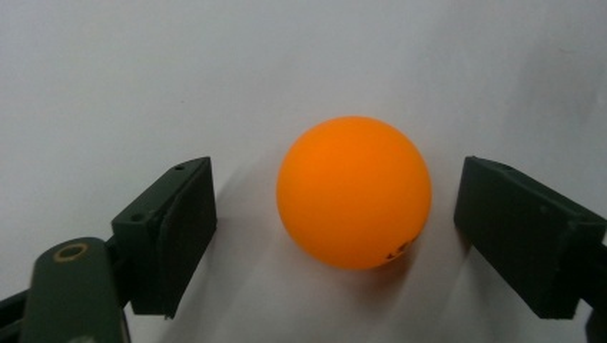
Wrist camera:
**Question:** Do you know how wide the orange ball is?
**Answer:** ~3.7 centimeters.

